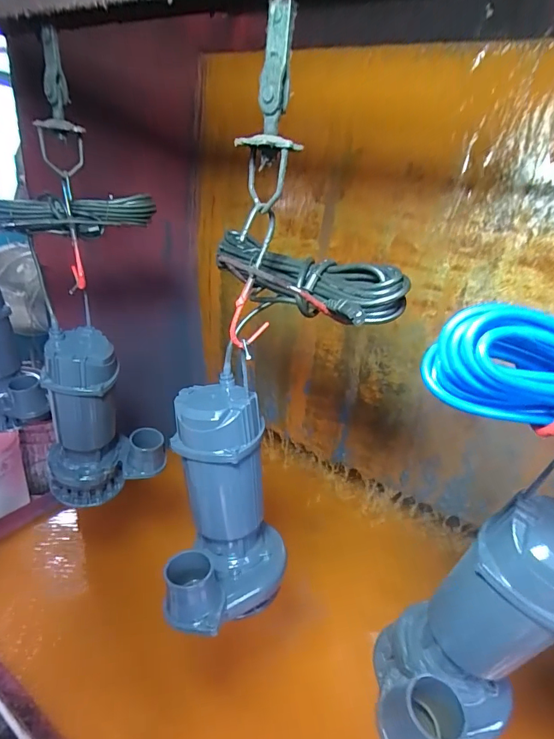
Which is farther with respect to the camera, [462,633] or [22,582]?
[22,582]

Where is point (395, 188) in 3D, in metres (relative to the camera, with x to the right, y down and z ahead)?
(0.322, -0.486, 1.184)

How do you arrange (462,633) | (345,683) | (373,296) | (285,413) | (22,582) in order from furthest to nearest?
(285,413) > (22,582) > (345,683) > (462,633) > (373,296)

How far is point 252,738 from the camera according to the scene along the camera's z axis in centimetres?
94.5

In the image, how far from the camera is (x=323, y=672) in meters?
1.05

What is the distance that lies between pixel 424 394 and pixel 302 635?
76.7 cm

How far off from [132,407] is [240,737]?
4.472 ft

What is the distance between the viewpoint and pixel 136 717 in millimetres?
945

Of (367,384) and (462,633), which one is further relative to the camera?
(367,384)

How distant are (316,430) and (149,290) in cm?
82.2

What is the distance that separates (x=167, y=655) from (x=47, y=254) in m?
1.06

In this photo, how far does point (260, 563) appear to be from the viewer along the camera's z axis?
0.69 meters

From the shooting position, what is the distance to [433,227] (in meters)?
1.12

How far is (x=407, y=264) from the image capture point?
1187 mm

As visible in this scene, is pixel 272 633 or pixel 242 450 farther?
pixel 272 633

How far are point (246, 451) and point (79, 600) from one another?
94.3 centimetres

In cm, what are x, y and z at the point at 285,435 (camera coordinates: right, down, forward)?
(3.4, 25.7, 161.3)

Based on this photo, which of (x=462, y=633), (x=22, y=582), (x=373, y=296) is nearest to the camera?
(x=373, y=296)

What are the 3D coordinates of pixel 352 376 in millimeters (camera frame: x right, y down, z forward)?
(245, 26, 1369)

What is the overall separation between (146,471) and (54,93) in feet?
2.25

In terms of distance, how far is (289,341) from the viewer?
4.960 ft

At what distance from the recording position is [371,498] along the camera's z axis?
160.8 centimetres

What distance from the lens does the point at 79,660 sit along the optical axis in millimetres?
1013
